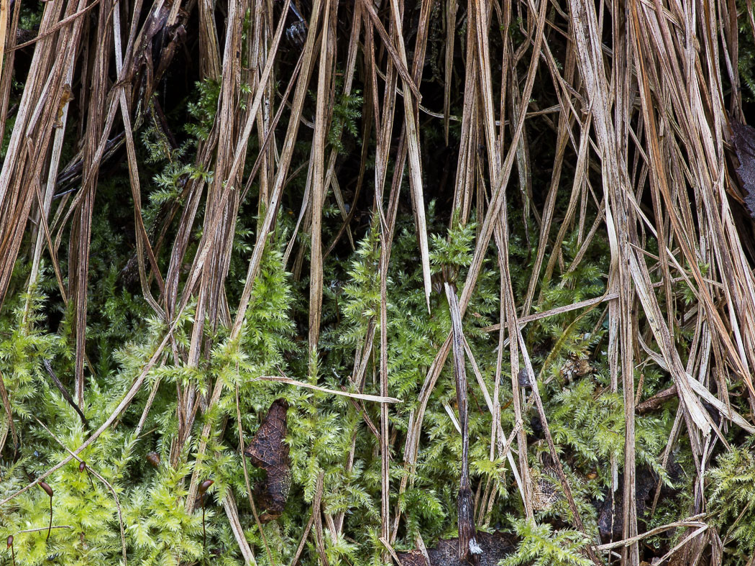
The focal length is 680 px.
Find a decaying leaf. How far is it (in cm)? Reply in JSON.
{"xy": [272, 461], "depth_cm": 23.4}
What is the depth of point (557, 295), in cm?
26.0
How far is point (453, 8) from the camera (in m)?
0.26
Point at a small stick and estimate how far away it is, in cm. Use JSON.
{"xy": [463, 428], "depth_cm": 22.2}
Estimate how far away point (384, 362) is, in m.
0.24
